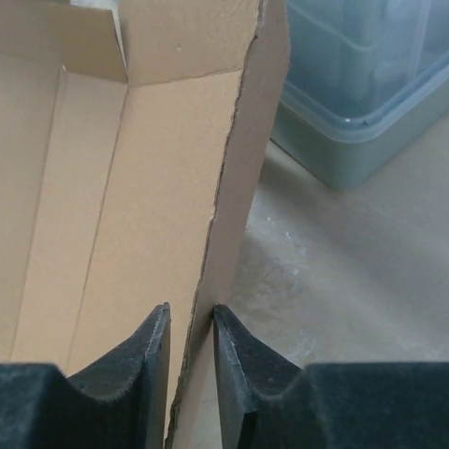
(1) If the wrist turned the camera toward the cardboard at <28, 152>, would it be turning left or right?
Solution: Left
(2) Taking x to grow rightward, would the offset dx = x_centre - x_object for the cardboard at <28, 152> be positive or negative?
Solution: Positive
